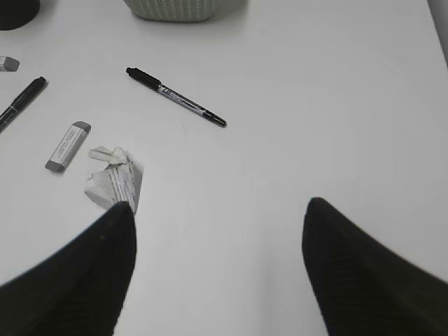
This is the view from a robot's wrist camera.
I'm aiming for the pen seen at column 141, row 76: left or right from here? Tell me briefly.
My answer: left.

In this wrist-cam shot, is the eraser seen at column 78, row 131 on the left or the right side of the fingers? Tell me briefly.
Hmm, left.

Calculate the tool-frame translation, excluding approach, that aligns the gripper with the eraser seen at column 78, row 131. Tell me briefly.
It's 150 millimetres left and 58 millimetres down.

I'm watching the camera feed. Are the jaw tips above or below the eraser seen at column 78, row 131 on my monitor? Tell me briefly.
The jaw tips appear below the eraser seen at column 78, row 131 in the picture.

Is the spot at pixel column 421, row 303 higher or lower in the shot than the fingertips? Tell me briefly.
In the shot, the spot at pixel column 421, row 303 appears lower than the fingertips.

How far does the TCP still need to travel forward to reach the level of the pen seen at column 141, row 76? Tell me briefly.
Approximately 314 millimetres.

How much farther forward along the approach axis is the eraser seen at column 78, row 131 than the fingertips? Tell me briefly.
Roughly 256 millimetres ahead of the tips.

